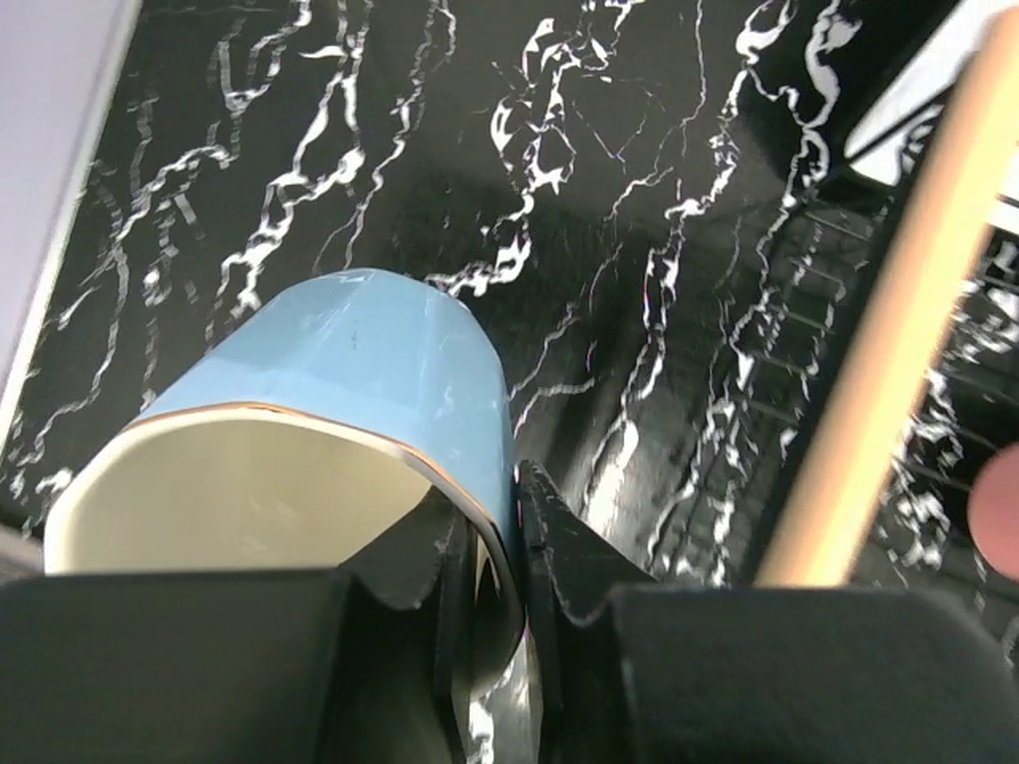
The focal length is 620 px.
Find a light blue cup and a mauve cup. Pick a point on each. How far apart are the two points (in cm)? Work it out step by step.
Light blue cup: at (362, 378), depth ≈ 10.6 cm
Mauve cup: at (989, 497), depth ≈ 32.6 cm
Gap in the image plane ≈ 28.5 cm
Depth gap = 32.6 - 10.6 = 22.0 cm
Total distance = √(gap in the image plane² + depth gap²) = √(28.5² + 22.0²) = 36.0 cm
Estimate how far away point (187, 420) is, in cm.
9.5
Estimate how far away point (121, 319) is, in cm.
35.6
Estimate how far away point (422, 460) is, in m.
0.097
